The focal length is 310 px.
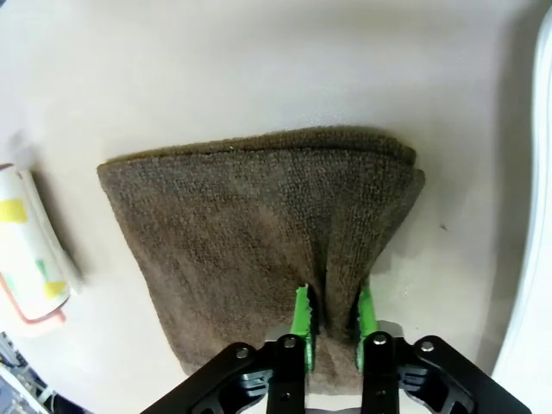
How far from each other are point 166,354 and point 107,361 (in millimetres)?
112

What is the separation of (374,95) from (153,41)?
0.098 m

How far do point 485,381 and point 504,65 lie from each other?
110 mm

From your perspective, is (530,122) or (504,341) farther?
(504,341)

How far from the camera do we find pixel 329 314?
14.1 cm

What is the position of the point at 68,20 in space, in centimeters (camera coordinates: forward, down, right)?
(12.3, -10.8, -11.2)

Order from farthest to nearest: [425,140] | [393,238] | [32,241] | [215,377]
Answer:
[32,241]
[393,238]
[425,140]
[215,377]

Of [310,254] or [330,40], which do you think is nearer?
[330,40]

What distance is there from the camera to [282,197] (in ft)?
0.424

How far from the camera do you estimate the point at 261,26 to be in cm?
10.7

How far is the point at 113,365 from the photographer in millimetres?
278

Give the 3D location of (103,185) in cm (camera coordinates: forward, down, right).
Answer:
(15.8, -1.7, -9.3)

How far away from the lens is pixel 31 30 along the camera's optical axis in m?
0.130

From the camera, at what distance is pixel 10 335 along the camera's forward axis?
1.384 ft

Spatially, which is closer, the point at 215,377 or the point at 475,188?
the point at 215,377

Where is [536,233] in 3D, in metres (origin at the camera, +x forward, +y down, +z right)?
(0.109, 0.008, 0.122)

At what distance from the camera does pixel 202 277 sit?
0.530 feet

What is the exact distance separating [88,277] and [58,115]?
12.5cm

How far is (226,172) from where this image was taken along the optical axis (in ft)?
0.437

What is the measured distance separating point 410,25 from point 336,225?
3.30 inches

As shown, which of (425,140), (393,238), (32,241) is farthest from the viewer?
(32,241)

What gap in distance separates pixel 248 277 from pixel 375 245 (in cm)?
6.4

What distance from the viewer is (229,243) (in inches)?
5.80
